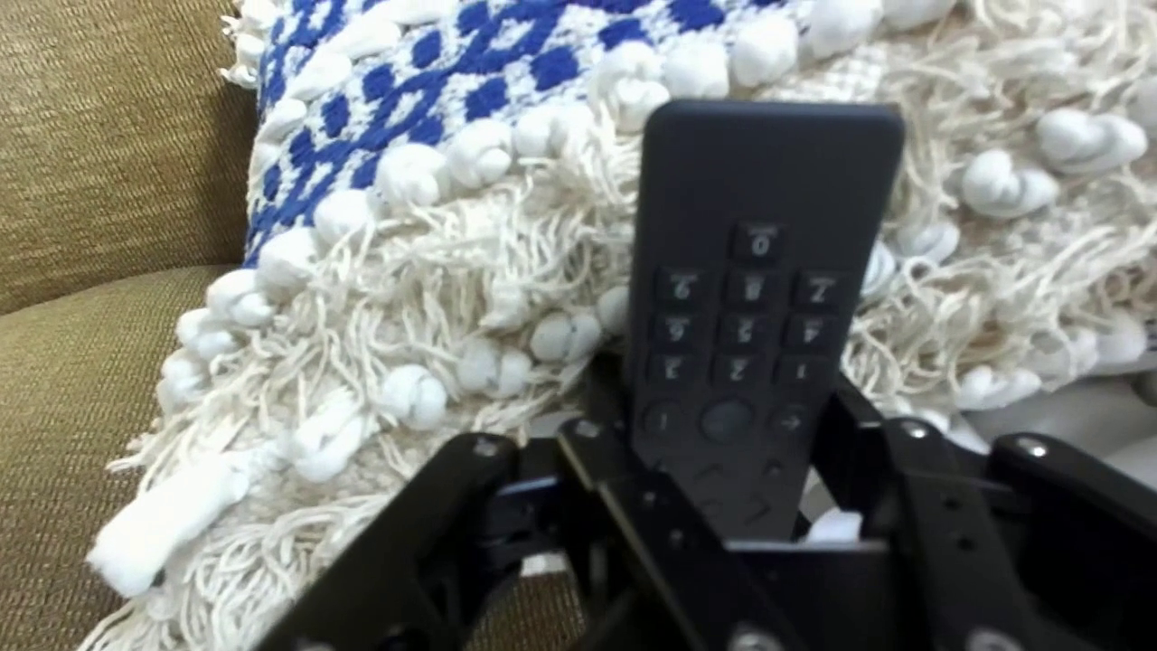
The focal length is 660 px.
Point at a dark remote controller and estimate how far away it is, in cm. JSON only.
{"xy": [769, 174], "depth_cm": 11.7}
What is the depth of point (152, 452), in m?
0.194
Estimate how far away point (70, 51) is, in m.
0.446
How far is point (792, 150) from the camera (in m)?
0.114
